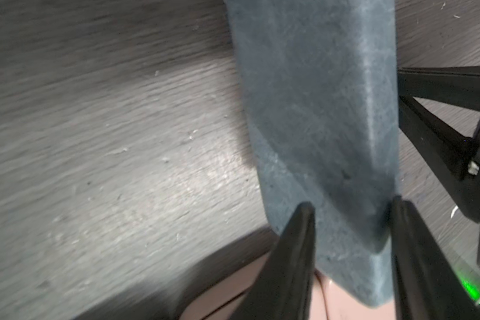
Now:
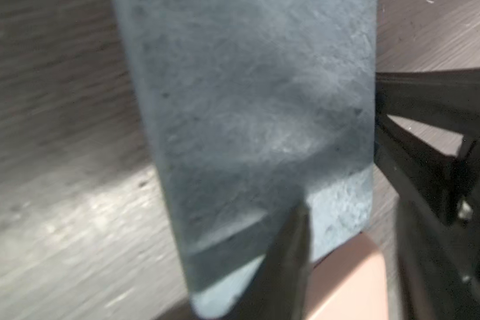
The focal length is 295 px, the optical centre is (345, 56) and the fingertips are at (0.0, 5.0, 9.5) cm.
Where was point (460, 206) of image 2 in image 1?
[469, 165]
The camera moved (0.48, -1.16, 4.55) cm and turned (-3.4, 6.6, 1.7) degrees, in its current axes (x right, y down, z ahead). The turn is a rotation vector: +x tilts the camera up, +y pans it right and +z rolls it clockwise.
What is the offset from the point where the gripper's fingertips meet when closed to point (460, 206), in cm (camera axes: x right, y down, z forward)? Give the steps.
Match in image 1: (469, 165)
Lens distortion: small
With the camera's turn undone = (469, 165) rotated by (3.4, -6.6, -1.7) degrees = (431, 139)
Parallax in y = 139 - 206 = -67 px
Pixels from centre = 139 - 56 = 83 px
Depth = (focal length * move down - pixels from centre * move ahead) / parallax = (295 * (-1.16) - 83 * 4.55) / (-67) = (-342.2 - 377.65) / (-67) = -719.85 / (-67) = 10.7 cm
Right of the camera: about 4.2 cm
Down from the camera: about 5.1 cm
Offset = (right, down, depth) - fingertips = (4.2, 5.1, 10.7) - (0.0, 5.0, 9.5) = (4.2, 0.1, 1.2) cm
Would the fingertips close on that exact spot? maybe
